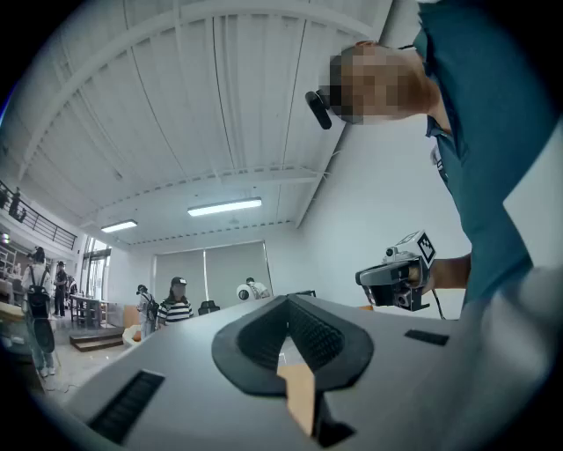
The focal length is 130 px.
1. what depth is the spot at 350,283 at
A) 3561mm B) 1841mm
B)
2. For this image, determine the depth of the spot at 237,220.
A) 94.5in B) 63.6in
A)
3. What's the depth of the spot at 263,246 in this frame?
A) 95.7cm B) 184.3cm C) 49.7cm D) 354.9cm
D)
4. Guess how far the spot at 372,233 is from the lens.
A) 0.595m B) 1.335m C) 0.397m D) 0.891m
B)
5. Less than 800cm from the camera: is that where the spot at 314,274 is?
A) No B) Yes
B)
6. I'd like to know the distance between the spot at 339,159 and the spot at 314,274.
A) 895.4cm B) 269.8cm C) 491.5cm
B)
